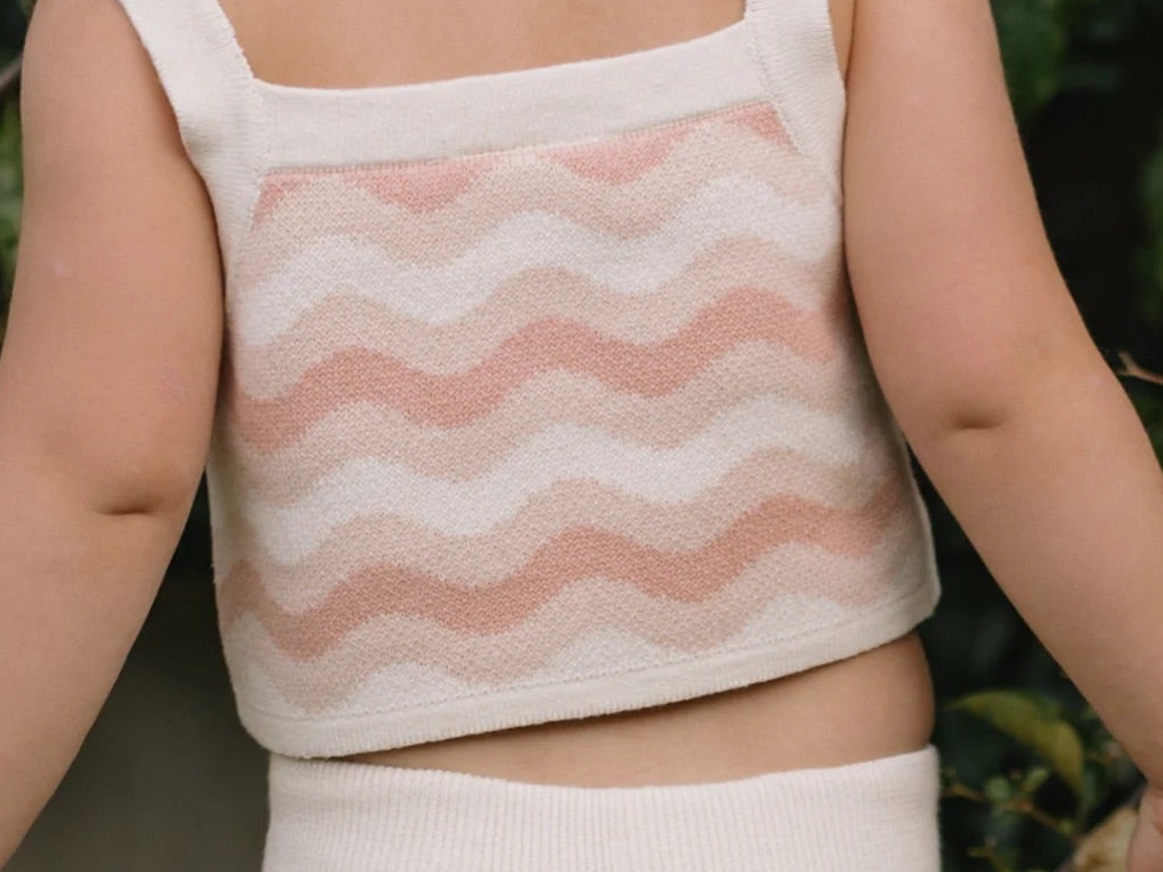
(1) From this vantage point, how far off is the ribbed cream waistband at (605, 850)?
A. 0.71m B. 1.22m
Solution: B
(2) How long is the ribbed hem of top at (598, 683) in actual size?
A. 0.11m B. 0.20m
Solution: B
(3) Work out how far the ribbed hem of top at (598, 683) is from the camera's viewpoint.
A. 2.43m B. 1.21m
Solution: B
